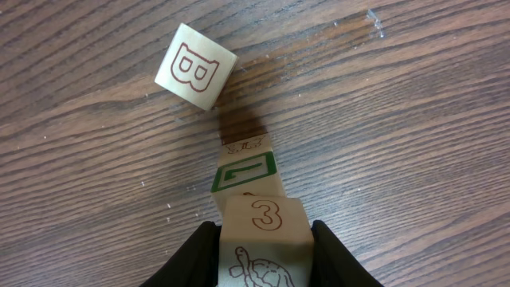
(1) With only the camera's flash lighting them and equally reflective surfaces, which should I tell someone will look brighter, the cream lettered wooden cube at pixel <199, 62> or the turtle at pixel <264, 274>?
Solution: The turtle
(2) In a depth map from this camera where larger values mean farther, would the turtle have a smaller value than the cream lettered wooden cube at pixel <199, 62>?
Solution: Yes
